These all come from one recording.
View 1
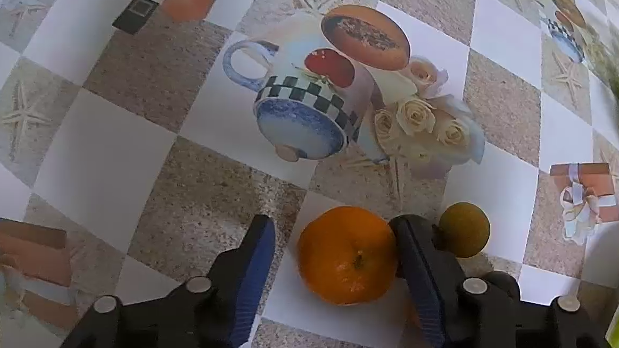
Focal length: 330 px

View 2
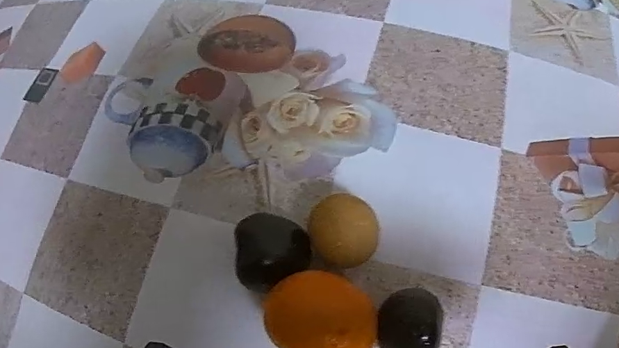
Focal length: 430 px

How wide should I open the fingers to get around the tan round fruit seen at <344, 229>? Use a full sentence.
The width across the tan round fruit seen at <344, 229> works out to 0.024 meters.
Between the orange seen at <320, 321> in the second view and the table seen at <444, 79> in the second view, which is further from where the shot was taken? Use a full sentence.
Between the table seen at <444, 79> in the second view and the orange seen at <320, 321> in the second view, the one lying at greater depth is the table.
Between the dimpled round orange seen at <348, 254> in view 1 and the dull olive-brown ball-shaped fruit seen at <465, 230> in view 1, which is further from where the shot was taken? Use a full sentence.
Comparing the dull olive-brown ball-shaped fruit seen at <465, 230> in view 1 with the dimpled round orange seen at <348, 254> in view 1, the object at greater depth is the dull olive-brown ball-shaped fruit.
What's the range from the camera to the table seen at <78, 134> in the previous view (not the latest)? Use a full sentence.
The depth at the table seen at <78, 134> in the previous view (not the latest) is 0.126 meters.
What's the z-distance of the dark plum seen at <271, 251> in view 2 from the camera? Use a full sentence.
The z-distance from the camera to the dark plum seen at <271, 251> in view 2 is 0.144 meters.
